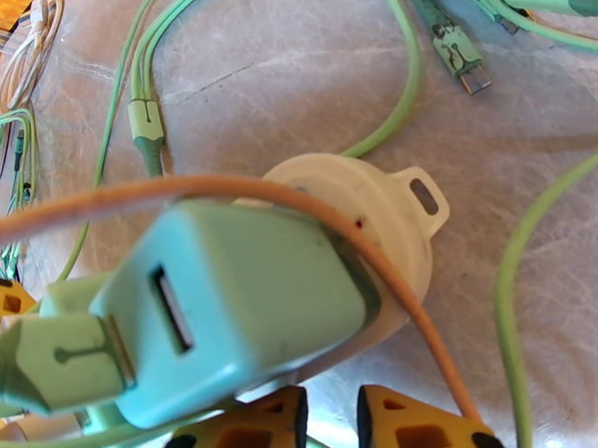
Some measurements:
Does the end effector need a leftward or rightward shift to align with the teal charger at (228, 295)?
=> left
